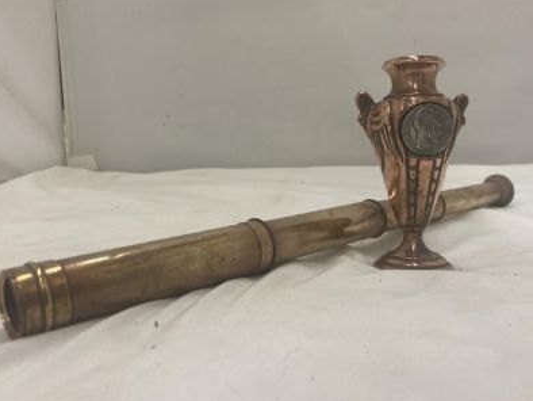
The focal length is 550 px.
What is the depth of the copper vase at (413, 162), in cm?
27.2
